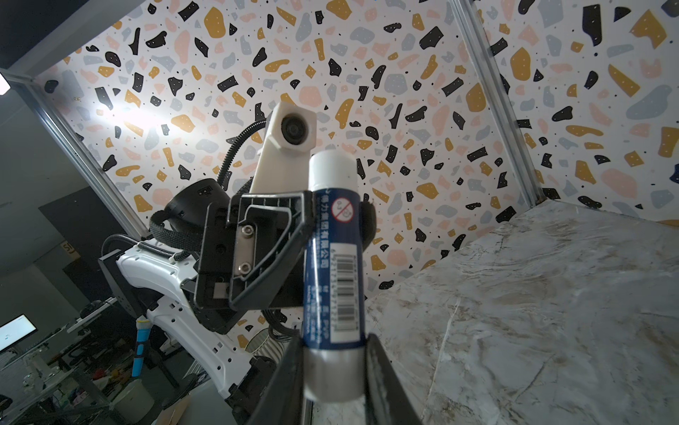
Could a parallel gripper set to 4 cm close around the blue-and-white glue stick at pixel [333, 270]?
Answer:
yes
